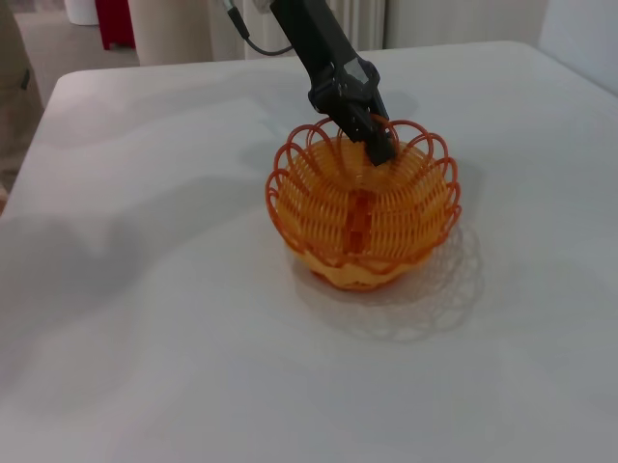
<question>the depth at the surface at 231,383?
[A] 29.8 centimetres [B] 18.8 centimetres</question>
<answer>[A] 29.8 centimetres</answer>
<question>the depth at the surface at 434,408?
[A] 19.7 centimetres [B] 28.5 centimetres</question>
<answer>[B] 28.5 centimetres</answer>
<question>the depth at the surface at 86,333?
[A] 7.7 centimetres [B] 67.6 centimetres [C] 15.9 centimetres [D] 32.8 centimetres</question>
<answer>[D] 32.8 centimetres</answer>
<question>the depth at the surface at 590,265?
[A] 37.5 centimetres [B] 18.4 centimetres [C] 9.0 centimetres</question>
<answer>[A] 37.5 centimetres</answer>
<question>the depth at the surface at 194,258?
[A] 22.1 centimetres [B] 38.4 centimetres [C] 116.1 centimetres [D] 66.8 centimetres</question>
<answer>[B] 38.4 centimetres</answer>
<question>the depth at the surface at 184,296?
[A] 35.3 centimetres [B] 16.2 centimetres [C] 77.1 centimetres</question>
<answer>[A] 35.3 centimetres</answer>
